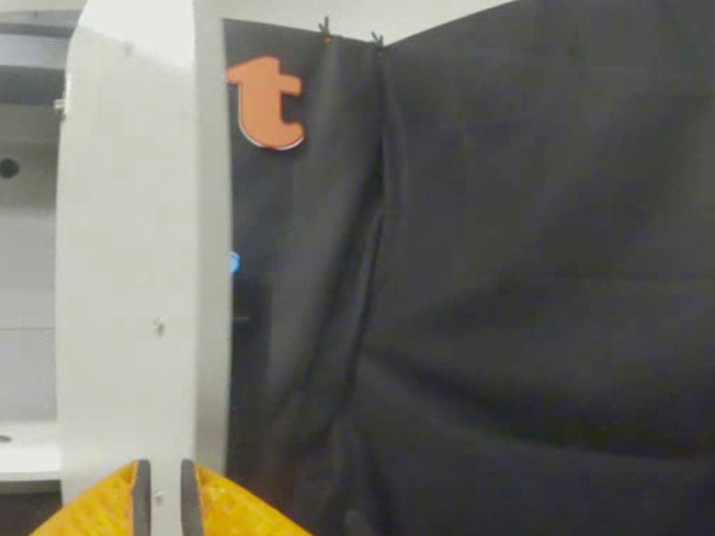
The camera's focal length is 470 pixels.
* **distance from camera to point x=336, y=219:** 0.963 m
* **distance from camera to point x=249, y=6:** 1.605 m
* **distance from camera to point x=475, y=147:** 0.883 m
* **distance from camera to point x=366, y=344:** 1.024 m
